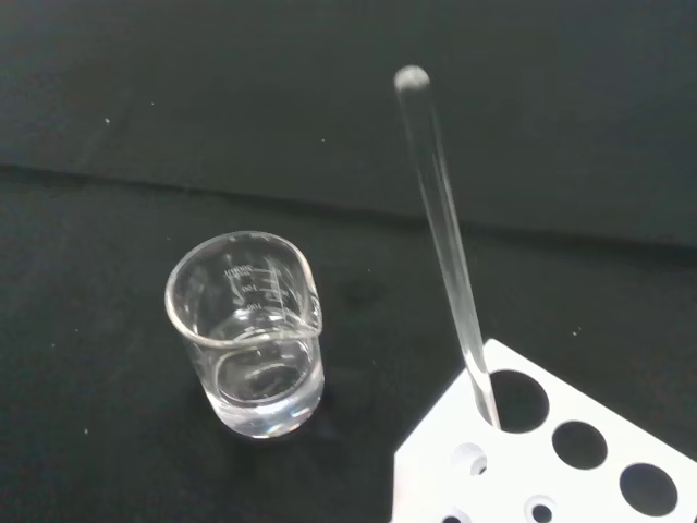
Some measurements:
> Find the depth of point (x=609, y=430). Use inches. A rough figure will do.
roughly 11in
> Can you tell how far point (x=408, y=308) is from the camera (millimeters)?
roughly 415mm
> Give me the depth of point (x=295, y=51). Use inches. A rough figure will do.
roughly 24in
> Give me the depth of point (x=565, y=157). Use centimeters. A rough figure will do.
roughly 50cm
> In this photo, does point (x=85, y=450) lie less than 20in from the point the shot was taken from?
yes
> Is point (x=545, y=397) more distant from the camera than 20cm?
yes
